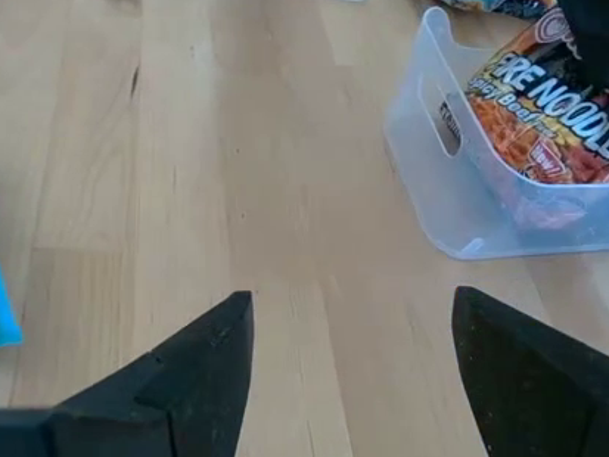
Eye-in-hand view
estimated 3D distance, the point at (123, 46) to the point at (142, 171) (metres) = 0.108
the point at (123, 46) depth (metres) = 0.320
camera depth of the point at (413, 186) (metres) = 0.314
the point at (420, 301) observed depth (metres) = 0.268
depth at the point at (67, 341) (metres) = 0.208
the point at (142, 171) distance to camera (metres) = 0.268
depth to the point at (101, 134) (metres) = 0.275
the point at (412, 330) depth value (metres) = 0.256
